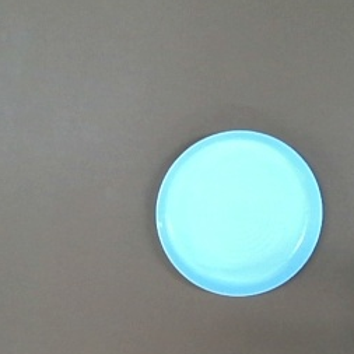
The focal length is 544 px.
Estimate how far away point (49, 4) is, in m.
0.60
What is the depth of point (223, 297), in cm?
63.7
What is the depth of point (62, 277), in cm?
63.7
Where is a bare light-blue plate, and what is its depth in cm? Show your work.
Location: (239, 214)
Edges: (156, 213), (322, 213)
Span in pixels = 322 - 156 = 166 px
True span ≈ 18.6 cm
Depth = focal length · true span / span in pixels = 544 · 18.6 / 166 = 61.0 cm
